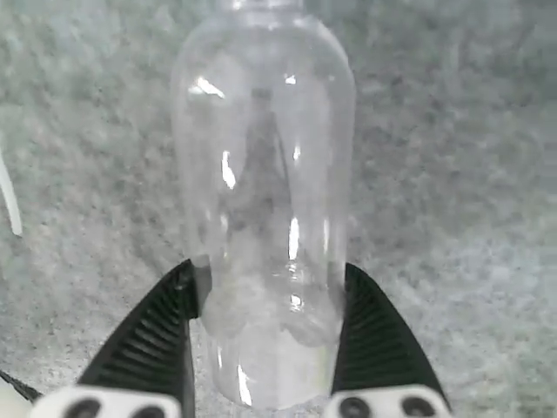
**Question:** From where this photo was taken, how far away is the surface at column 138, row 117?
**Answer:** 12.2 cm

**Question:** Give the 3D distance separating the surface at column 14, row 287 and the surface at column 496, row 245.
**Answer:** 19.1 cm

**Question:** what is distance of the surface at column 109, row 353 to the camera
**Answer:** 8.5 cm

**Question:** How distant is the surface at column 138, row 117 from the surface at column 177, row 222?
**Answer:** 3.8 cm

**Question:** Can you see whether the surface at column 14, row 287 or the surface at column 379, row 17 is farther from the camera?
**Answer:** The surface at column 14, row 287

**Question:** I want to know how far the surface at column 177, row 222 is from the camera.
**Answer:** 13.9 cm

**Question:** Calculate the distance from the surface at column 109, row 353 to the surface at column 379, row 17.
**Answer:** 10.0 cm

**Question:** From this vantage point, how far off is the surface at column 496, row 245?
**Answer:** 12.1 cm

